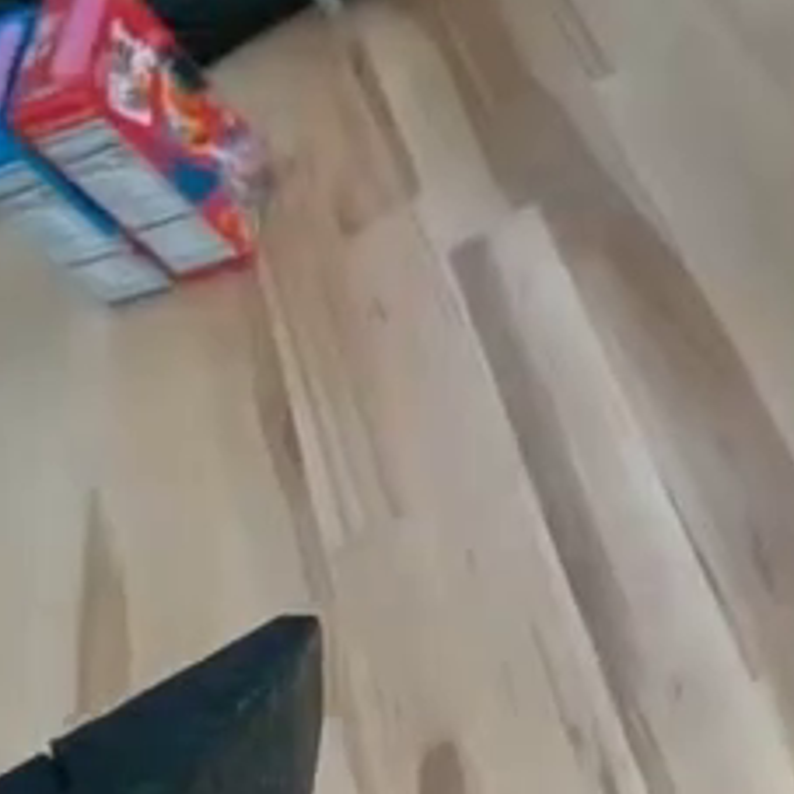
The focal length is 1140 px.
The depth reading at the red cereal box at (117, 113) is 0.471 meters.
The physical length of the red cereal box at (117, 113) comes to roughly 0.131 meters.
